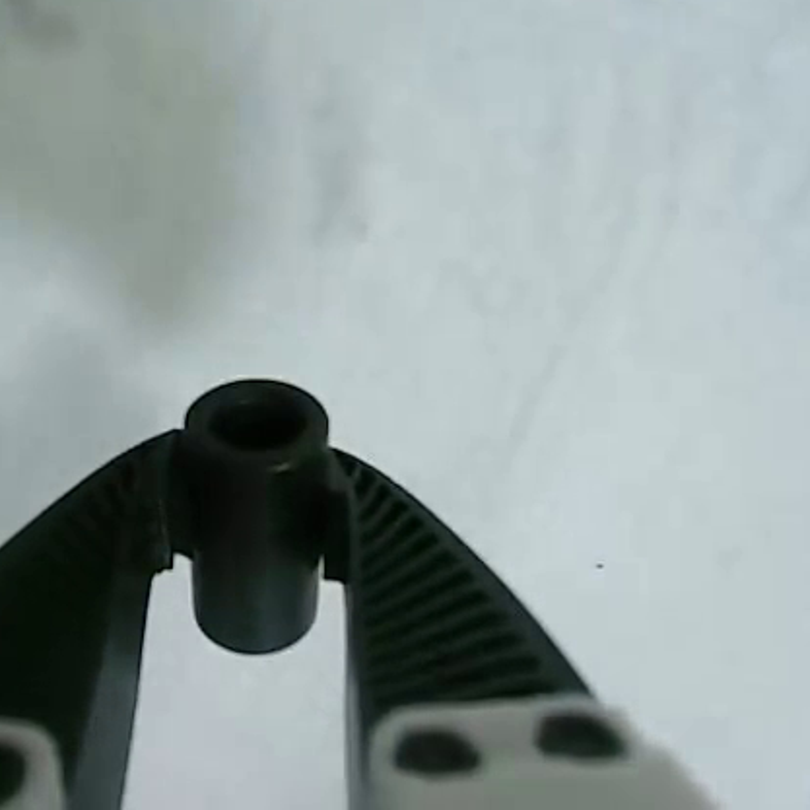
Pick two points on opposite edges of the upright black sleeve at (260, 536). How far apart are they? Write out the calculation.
Actual size ≈ 4.3 cm
Edge pixels: (260, 381), (260, 653)
Size in the image = 653 − 381 = 272 px
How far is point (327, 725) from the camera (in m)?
0.195
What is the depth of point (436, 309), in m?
0.156
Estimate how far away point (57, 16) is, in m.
0.138
